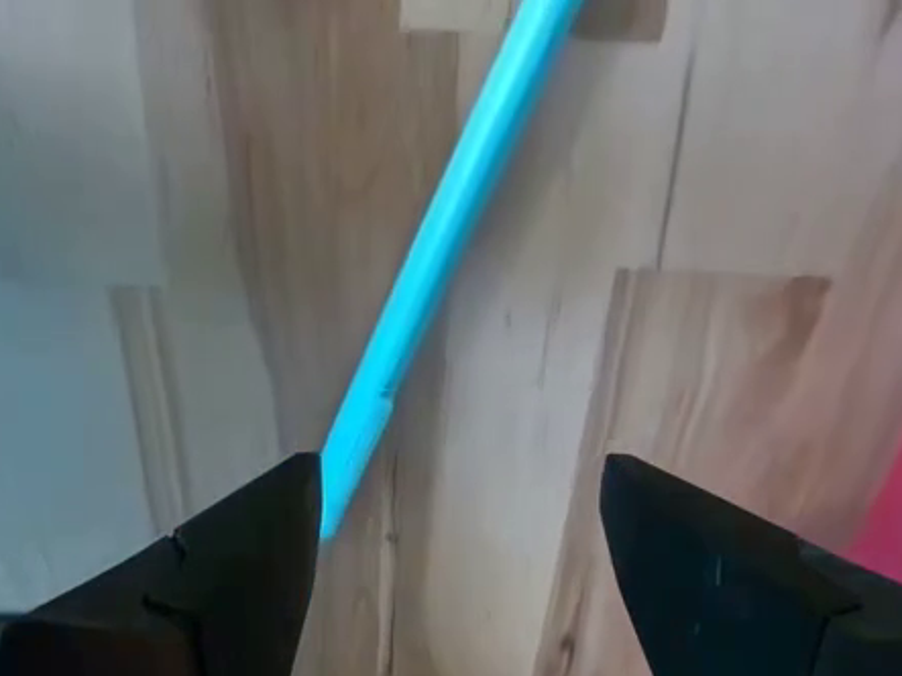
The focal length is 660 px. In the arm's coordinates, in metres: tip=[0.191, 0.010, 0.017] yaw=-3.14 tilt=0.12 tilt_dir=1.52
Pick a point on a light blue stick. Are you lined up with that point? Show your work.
Light blue stick: at (471, 180)
Where the gripper would land: (462, 389)
Gap right in the image ≈ 0.000 m
Gap up in the image ≈ 0.044 m
Image right, in the arm's axes = (cos(yaw), sin(yaw)) = (cos(-3.14), sin(-3.14)) = (-1.000, -0.002)
Image up, in the arm's axes = (-sin(yaw), cos(yaw)) = (0.002, -1.000)
Move = gap right · image right + gap up · image up = 0.000 · (-1.000, -0.002) + 0.044 · (0.002, -1.000) = (0.000, -0.044) m
Goal = tip + move = (0.191, 0.010) + (0.000, -0.044) = (0.191, -0.034) m
Length of the move = √(0.000² + (-0.044)²) = 0.044 m
Lined up (within 0.02 m)? 0.044 ≥ 0.02, so no
